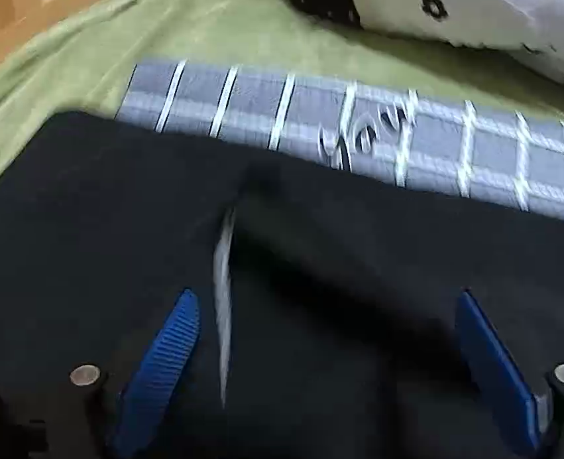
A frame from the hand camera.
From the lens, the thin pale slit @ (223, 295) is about 18.8 cm away.
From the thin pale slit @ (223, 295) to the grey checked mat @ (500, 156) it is 19.9 cm.
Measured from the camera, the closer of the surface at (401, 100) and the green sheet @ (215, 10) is the surface at (401, 100).
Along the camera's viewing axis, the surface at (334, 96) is 26.5 cm out.
